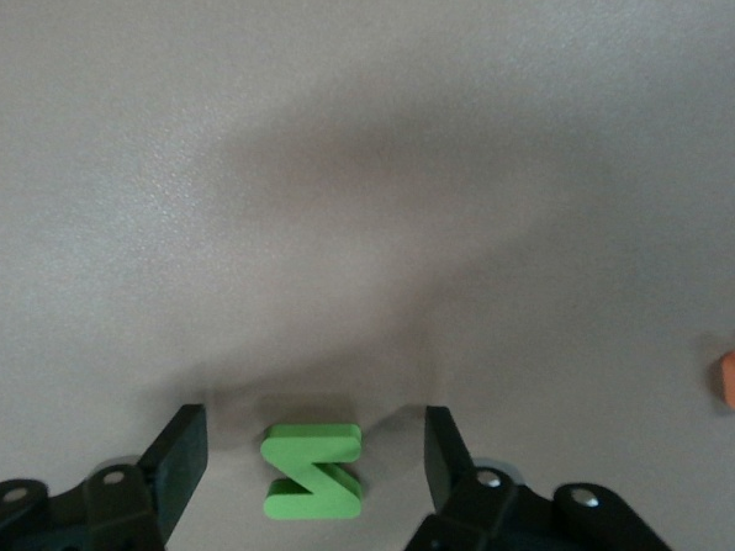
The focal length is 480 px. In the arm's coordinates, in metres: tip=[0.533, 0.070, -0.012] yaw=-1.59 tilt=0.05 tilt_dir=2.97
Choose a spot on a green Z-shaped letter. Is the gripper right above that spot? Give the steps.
Green Z-shaped letter: pixel (312, 470)
Spot straight below the gripper: (314, 441)
Error right in the image ≈ 0.001 m
Error up in the image ≈ -0.004 m
Image right, in the arm's axes = (cos(yaw), sin(yaw)) = (cos(-1.59), sin(-1.59)) = (-0.019, -1.000)
Image up, in the arm's axes = (-sin(yaw), cos(yaw)) = (1.000, -0.019)
Move = error right × image right + error up × image up = 0.001 × (-0.019, -1.000) + (-0.004) × (1.000, -0.019) = (-0.004, -0.001) m
Goal = tip + move = (0.533, 0.070) + (-0.004, -0.001) = (0.529, 0.069) m
Distance to move = √((-0.004)² + (-0.001)²) = 0.004 m
Lined up (within 0.02 m)? 0.004 < 0.02, so yes
